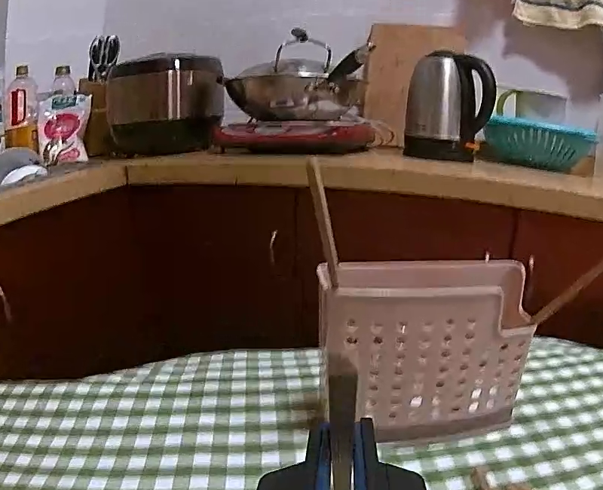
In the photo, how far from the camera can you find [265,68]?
0.91m

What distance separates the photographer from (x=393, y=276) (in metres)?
0.39

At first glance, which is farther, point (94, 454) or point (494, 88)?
point (494, 88)

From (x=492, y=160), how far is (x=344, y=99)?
1.201 feet

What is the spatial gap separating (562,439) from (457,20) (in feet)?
3.68

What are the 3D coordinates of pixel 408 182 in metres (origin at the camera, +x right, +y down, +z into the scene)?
(0.165, -0.099, 0.707)

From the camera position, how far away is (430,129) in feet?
2.88

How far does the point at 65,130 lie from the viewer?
101.9cm

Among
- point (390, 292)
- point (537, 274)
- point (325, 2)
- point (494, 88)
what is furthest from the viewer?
point (325, 2)

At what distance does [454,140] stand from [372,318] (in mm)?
643

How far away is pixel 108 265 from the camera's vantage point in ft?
2.77

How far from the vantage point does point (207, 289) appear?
2.908 ft

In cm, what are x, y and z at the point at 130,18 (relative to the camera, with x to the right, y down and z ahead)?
(-60.1, -80.5, 140.9)

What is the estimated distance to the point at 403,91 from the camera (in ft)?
3.83

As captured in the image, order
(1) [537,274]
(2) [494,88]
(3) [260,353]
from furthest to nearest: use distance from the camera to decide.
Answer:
(2) [494,88] → (1) [537,274] → (3) [260,353]

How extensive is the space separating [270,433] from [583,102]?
1178 mm

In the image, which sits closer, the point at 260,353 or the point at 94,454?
the point at 94,454

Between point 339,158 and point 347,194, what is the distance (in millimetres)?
116

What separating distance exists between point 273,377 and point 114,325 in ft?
1.70

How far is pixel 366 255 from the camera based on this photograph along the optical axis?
30.29 inches

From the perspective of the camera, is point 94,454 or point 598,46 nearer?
point 94,454

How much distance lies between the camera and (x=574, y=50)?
3.373ft

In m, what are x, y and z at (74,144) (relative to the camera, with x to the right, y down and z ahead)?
(-0.552, -0.261, 1.021)
